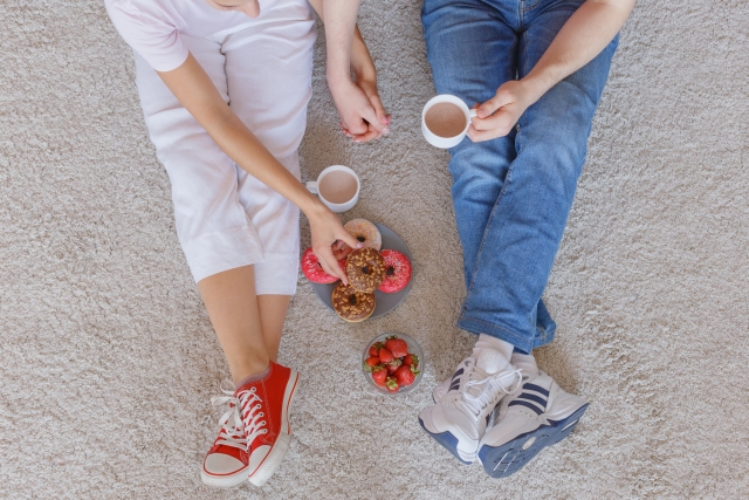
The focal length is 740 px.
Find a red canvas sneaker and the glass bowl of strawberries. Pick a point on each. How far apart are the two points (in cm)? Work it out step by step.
Red canvas sneaker: at (252, 431), depth ≈ 130.1 cm
Glass bowl of strawberries: at (393, 363), depth ≈ 140.3 cm
Difference in the image plane ≈ 27.3 cm
Depth difference = 140.3 − 130.1 = 10.2 cm
Distance = √(difference in the image plane² + depth difference²) = √(27.3² + 10.2²) = 29.1 cm
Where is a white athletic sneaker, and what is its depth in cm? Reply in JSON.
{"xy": [469, 403], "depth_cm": 131.6}
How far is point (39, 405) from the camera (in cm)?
145.7
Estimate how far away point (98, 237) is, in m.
1.524
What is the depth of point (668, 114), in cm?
158.2
